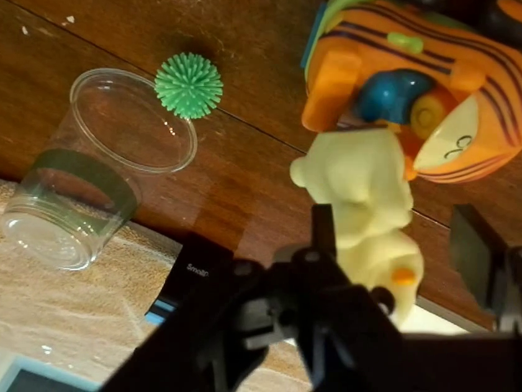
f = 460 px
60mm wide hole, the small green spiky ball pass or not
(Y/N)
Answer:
Y
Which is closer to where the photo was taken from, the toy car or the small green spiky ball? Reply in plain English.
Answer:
The toy car.
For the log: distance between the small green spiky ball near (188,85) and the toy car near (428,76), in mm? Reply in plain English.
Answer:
I'd say 137mm.
